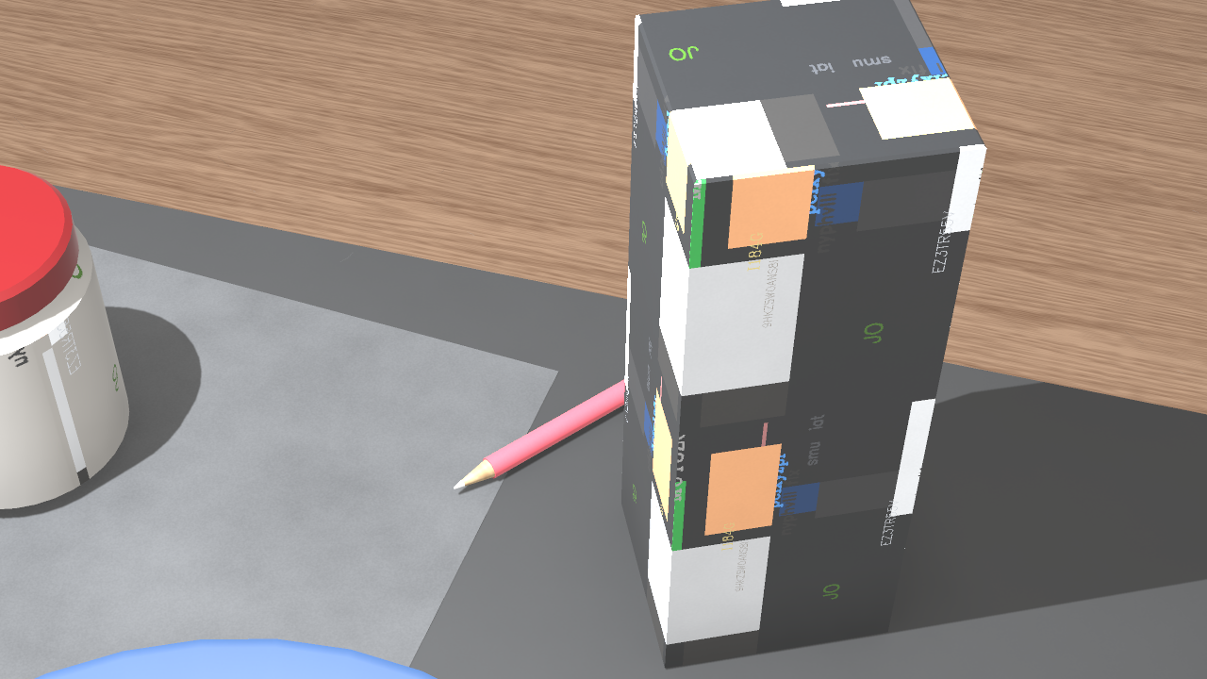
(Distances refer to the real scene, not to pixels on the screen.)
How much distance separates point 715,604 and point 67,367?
0.710ft

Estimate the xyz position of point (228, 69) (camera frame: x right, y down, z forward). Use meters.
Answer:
(-0.382, -0.275, 1.945)

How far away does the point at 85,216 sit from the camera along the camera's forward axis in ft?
2.414

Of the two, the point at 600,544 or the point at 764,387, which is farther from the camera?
the point at 600,544

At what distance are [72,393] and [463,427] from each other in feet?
0.436

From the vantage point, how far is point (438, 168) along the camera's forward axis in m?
1.842

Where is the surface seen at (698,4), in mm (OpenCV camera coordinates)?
(101, -357, 2031)

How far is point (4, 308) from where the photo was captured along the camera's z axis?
1.879ft

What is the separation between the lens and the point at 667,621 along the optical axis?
0.577m

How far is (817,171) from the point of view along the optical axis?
0.454 metres

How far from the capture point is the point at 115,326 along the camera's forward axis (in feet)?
2.279

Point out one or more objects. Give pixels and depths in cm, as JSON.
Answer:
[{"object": "box", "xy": [785, 313], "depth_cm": 48.8}]

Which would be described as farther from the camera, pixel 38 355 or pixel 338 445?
pixel 338 445

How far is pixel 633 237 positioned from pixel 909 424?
0.094m

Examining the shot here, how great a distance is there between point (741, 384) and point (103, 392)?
0.235m

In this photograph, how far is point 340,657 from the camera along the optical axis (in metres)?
0.567

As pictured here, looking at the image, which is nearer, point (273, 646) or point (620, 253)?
point (273, 646)

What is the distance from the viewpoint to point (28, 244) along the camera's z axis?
0.585 meters
